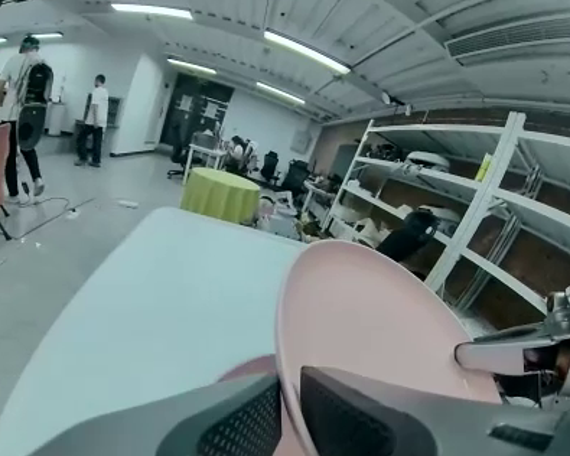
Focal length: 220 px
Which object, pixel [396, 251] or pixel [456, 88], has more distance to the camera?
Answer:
Pixel [456, 88].
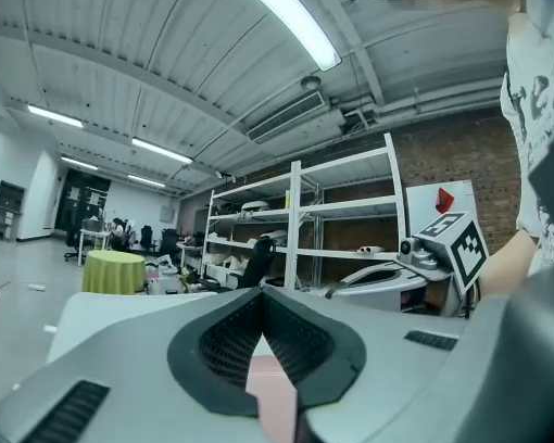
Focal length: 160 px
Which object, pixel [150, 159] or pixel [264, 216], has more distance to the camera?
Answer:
Pixel [150, 159].
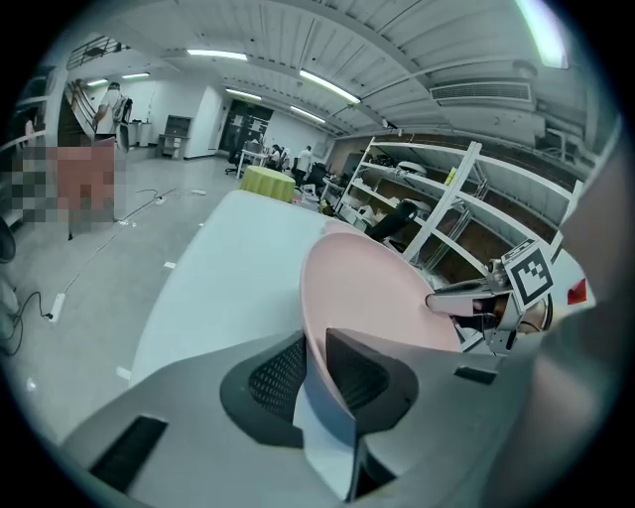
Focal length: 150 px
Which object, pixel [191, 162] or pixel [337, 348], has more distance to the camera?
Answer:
Pixel [191, 162].
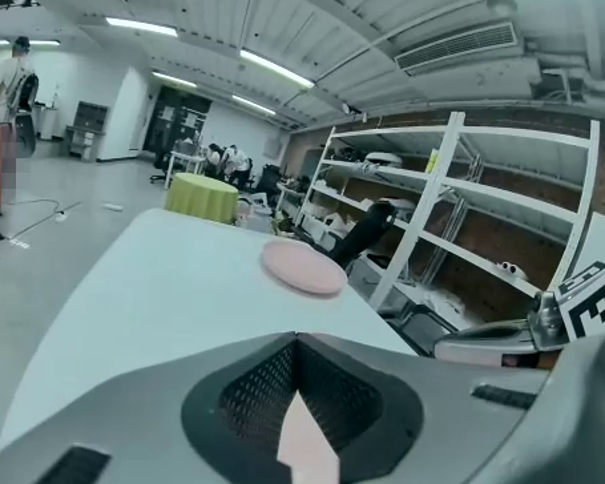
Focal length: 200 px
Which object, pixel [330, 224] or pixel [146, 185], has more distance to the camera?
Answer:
Pixel [146, 185].
